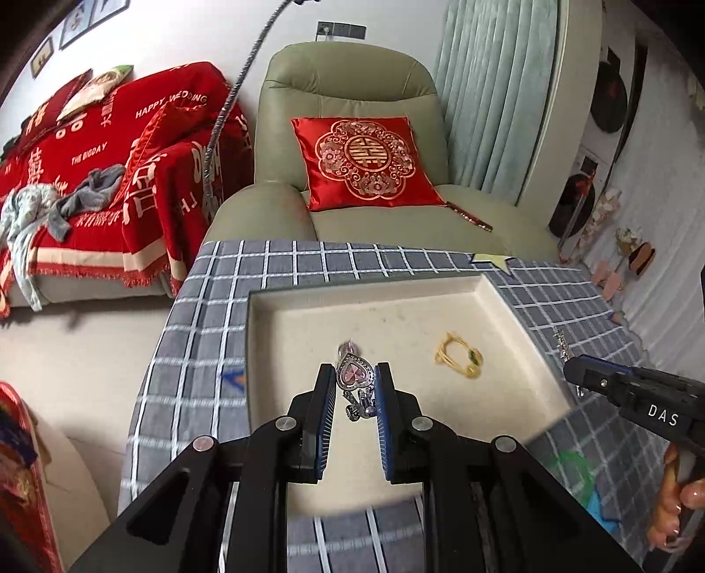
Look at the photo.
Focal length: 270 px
Question: Please tell me the depth of the tray at column 494, row 304 as seen from the camera. I need it in millimeters.
Answer: 314 mm

Question: What's farther from the viewpoint: the spot at column 281, row 165 or the heart brooch at column 354, row 374?
Answer: The spot at column 281, row 165

Question: Is the camera closer to the spot at column 234, row 461 than to the spot at column 498, row 253? Answer yes or no.
Answer: Yes

Question: Need the farther of the spot at column 307, row 272 and the spot at column 163, row 235 from the camera.
Answer: The spot at column 163, row 235

Question: Tell me how far into the scene the spot at column 564, row 194 sits, measured from the camera. I need it in millimeters.
Answer: 1153 mm

Question: How far is the tray at column 494, row 304 away from the heart brooch at column 354, row 374 (millimeters)?
Answer: 255 mm

Question: Let me know the depth of the spot at column 490, row 256. I need it in millimeters.
Answer: 432 mm

